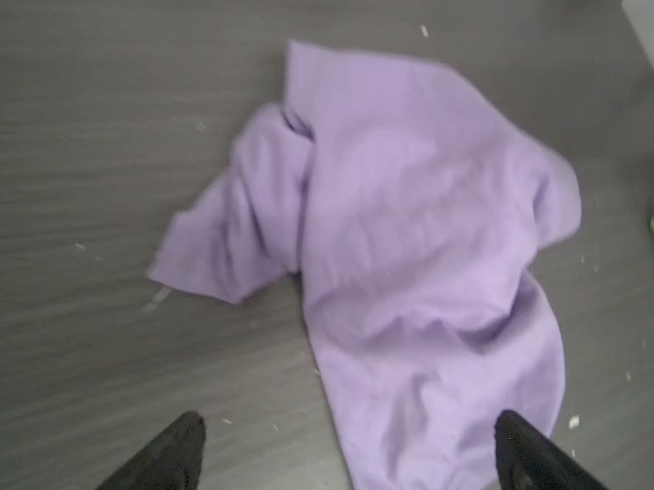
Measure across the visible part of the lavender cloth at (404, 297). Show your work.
Real span ≈ 28.9 cm
Edges: (231, 157), (555, 419)
Span in pixels = √((555 − 231)² + (419 − 157)²) = 417 px
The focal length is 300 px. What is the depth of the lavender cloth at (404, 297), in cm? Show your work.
Distance = focal length × real span / span in pixels = 300 × 28.9 / 417 = 20.8 cm
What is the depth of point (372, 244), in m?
0.214
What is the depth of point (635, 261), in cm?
33.0
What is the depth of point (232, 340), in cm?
20.3
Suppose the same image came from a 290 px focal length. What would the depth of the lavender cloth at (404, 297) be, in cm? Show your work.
Distance = focal length × real span / span in pixels = 290 × 28.9 / 417 = 20.1 cm
